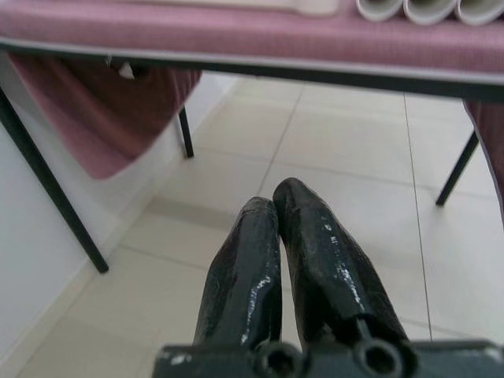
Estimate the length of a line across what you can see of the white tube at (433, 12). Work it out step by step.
True size ≈ 4.7 cm
Edges: (405, 12), (450, 12)
Size in pixels = 450 - 405 = 45 px
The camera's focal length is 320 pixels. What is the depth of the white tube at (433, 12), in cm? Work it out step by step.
Distance from the camera = focal length · true size / size in pixels = 320 · 4.7 / 45 = 33.4 cm
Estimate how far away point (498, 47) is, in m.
0.31
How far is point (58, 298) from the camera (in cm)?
86.8
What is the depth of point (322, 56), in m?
0.35
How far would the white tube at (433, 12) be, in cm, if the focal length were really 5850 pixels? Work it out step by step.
Distance from the camera = focal length · true size / size in pixels = 5850 · 4.7 / 45 = 611.0 cm
